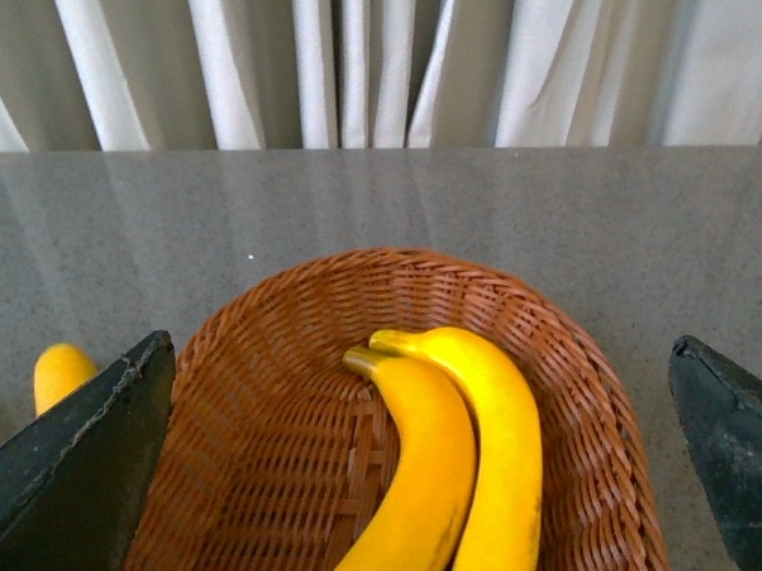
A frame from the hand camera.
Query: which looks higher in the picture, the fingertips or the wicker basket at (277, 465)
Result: the fingertips
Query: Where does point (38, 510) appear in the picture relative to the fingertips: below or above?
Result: below
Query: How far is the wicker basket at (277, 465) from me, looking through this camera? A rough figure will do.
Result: 13in
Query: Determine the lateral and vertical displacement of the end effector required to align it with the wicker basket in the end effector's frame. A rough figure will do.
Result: 2in to the left, 8in down
